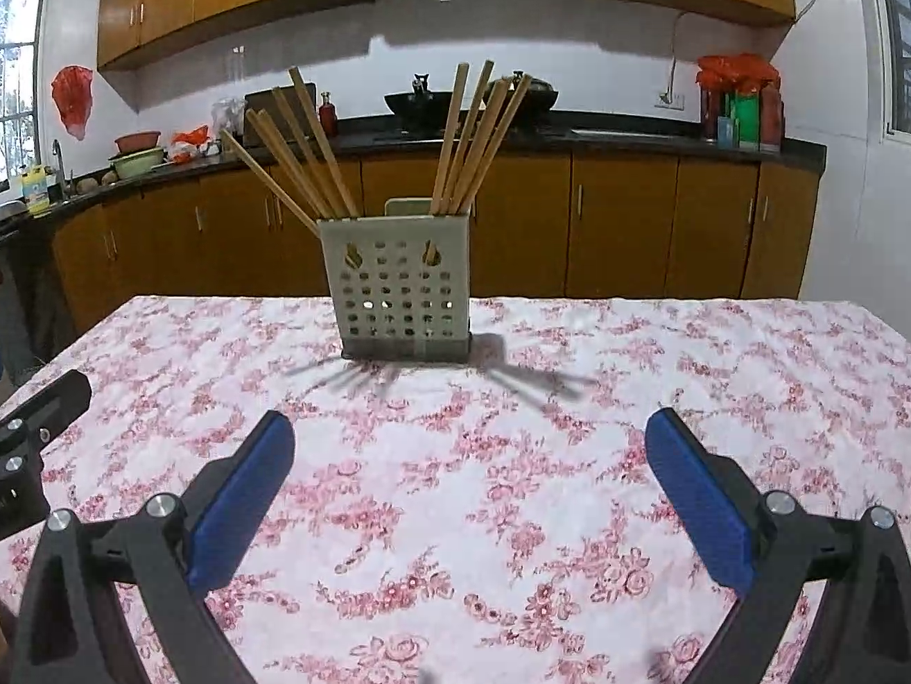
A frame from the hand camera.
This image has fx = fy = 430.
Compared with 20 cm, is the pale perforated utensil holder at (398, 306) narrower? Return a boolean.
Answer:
true
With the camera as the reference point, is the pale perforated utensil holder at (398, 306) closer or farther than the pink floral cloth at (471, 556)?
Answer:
farther
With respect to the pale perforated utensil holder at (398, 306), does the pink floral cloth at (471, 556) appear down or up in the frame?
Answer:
down
